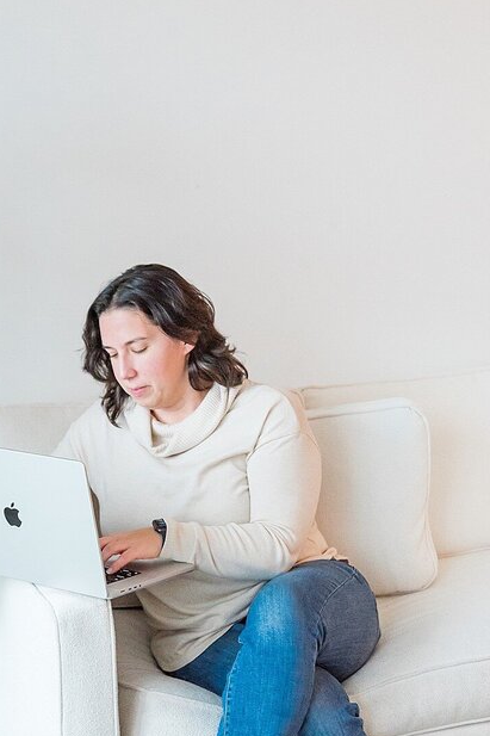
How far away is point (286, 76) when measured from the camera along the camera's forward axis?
2846mm

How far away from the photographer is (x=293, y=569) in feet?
7.05

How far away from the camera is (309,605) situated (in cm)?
199

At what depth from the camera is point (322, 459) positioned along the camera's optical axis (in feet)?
8.06

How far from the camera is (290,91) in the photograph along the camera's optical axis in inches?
112

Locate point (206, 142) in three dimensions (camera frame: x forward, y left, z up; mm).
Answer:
(2773, 84, 496)

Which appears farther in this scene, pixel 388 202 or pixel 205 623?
pixel 388 202

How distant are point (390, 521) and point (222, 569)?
0.53m

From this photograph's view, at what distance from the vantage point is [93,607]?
183cm

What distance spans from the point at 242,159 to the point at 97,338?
76cm

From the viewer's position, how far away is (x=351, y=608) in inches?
81.9

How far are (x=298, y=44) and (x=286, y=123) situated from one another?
180 mm

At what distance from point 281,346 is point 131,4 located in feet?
2.68

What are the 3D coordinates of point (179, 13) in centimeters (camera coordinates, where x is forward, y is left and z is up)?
(273, 14, 77)

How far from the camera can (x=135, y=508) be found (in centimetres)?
217

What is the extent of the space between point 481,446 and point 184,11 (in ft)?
3.77

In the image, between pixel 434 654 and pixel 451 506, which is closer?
pixel 434 654

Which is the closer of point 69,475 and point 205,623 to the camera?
point 69,475

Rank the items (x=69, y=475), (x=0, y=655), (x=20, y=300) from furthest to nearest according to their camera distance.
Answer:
(x=20, y=300)
(x=0, y=655)
(x=69, y=475)

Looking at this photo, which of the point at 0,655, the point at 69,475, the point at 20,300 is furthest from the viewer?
the point at 20,300

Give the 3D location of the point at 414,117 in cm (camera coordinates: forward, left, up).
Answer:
(298, -40, 59)

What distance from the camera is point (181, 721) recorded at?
191cm

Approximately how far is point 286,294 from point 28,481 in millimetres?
1175
